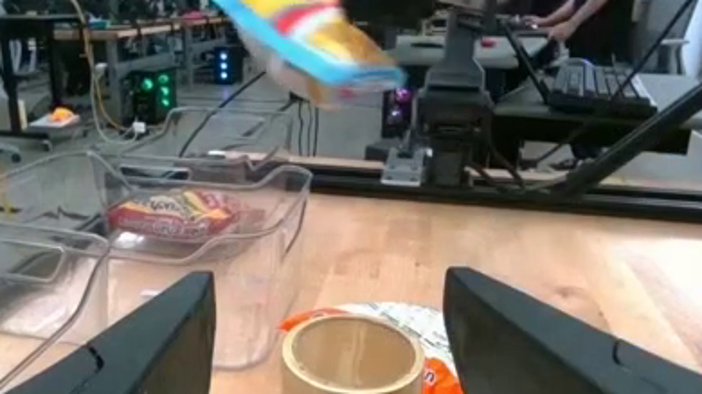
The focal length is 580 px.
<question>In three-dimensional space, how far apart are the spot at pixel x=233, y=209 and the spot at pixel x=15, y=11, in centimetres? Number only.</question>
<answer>363.9</answer>
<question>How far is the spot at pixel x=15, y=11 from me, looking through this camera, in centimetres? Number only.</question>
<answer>337.3</answer>
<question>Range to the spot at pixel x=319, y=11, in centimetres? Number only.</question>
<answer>43.7</answer>
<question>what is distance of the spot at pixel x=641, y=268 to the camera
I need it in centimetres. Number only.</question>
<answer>59.7</answer>
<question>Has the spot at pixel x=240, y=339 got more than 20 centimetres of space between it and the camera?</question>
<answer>yes</answer>
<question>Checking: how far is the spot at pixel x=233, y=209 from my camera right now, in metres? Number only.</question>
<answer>0.561</answer>
